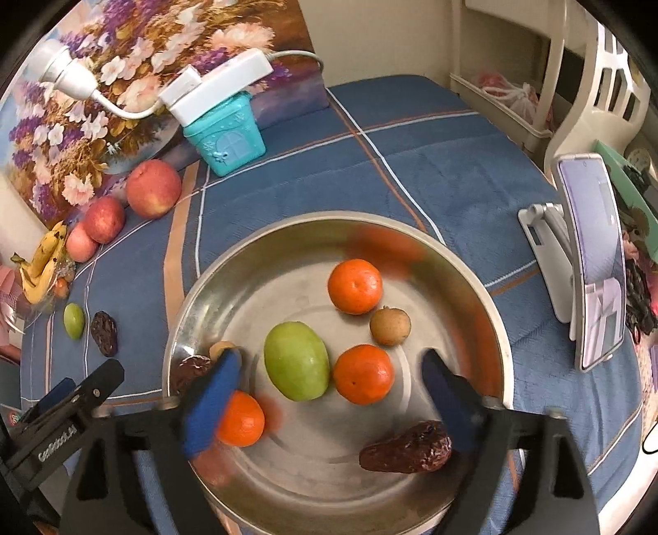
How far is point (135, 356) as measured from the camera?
0.195m

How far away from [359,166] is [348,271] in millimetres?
136

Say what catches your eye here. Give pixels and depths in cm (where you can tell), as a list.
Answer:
- small brown fruit (390, 326): 14.7 cm
- steel bowl (485, 298): 13.0 cm
- green fruit (296, 361): 13.5 cm
- stand (559, 280)

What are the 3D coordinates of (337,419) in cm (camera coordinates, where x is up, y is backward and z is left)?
(-9.1, -15.0, -0.6)

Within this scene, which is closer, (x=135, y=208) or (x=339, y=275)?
(x=339, y=275)

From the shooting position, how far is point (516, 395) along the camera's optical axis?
0.127 metres

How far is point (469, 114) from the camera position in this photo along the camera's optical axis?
0.829 feet

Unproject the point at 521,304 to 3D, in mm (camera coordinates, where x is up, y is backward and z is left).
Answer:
(-17, -152, -149)

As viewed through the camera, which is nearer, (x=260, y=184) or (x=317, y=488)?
(x=317, y=488)

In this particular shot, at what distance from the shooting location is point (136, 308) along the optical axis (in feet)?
0.706

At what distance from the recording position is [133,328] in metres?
0.208

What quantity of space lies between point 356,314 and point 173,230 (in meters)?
0.226

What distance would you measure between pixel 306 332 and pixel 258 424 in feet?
0.226

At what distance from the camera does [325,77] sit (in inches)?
12.60

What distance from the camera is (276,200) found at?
22.6 centimetres

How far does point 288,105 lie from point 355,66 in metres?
0.159

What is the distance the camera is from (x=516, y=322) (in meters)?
0.148

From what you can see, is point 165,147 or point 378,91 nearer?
point 165,147
